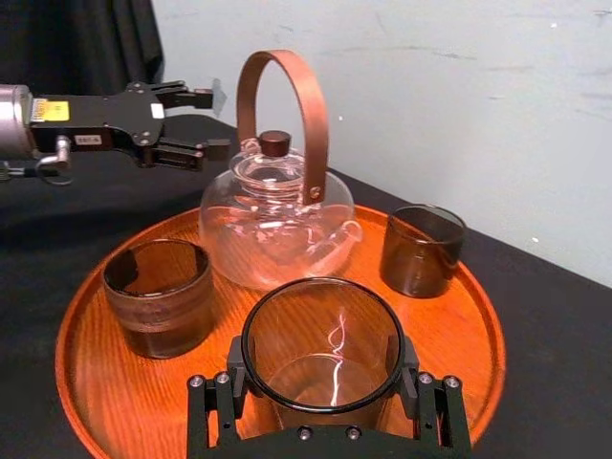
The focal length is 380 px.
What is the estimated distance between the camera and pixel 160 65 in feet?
3.022

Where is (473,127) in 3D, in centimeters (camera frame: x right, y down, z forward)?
(18.3, -11.9, 41.5)

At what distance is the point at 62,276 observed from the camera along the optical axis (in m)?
0.345

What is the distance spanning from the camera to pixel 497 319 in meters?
0.314

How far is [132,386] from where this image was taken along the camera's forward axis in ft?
0.799

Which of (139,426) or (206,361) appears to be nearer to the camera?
(139,426)

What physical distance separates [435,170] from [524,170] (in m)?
0.103

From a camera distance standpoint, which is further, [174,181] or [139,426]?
[174,181]

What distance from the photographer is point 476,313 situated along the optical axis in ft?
1.032

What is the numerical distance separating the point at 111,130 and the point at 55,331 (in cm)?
16.5

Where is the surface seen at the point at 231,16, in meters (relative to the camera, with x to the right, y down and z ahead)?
(-0.136, -0.392, 0.668)

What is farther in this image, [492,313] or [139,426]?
[492,313]

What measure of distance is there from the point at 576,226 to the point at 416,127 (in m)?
0.206

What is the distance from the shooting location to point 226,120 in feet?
2.599

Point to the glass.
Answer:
(323, 354)

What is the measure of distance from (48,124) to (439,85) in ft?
1.272

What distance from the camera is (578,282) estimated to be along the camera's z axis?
0.360 meters

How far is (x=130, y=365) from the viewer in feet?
0.846
